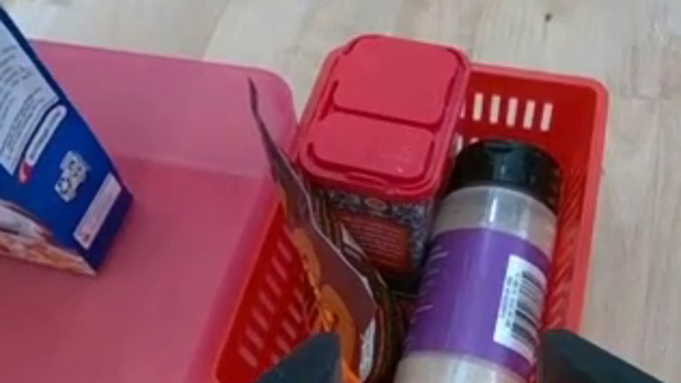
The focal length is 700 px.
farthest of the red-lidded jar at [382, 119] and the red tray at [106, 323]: The red tray
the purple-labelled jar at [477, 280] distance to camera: 23.9 cm
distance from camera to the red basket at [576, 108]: 27.2 cm
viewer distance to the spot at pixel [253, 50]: 38.1 cm
